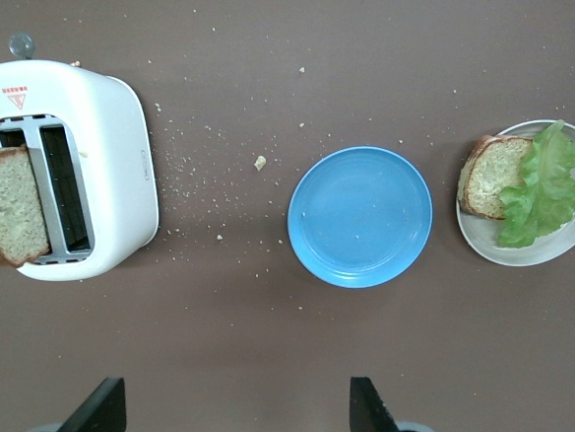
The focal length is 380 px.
The toaster stays put; if you carried the blue plate at pixel (361,206) there, would you move it right or left across the image?
left

In camera depth, does carrying the blue plate at pixel (361,206) to the toaster take it farther from the lens or closer to the lens?
closer

When the toaster is moved to the blue plate at pixel (361,206), is the motion up or down in the image?
down

